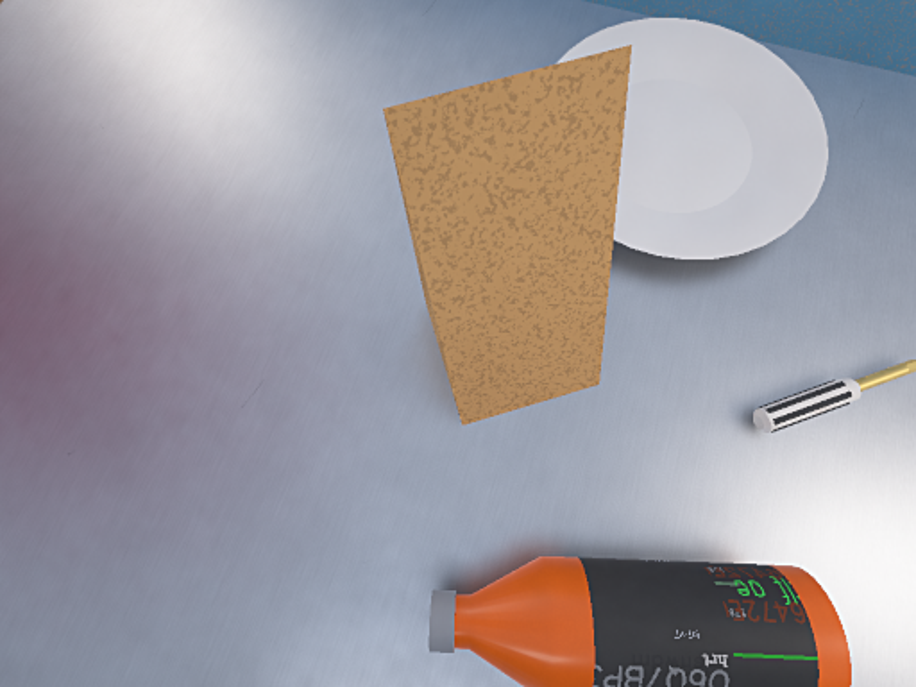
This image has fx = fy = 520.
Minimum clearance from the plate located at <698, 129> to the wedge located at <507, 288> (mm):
33
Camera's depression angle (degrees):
73
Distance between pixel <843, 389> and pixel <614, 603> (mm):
212
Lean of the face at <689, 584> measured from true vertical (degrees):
40
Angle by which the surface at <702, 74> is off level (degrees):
20
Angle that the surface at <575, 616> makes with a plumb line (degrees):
72
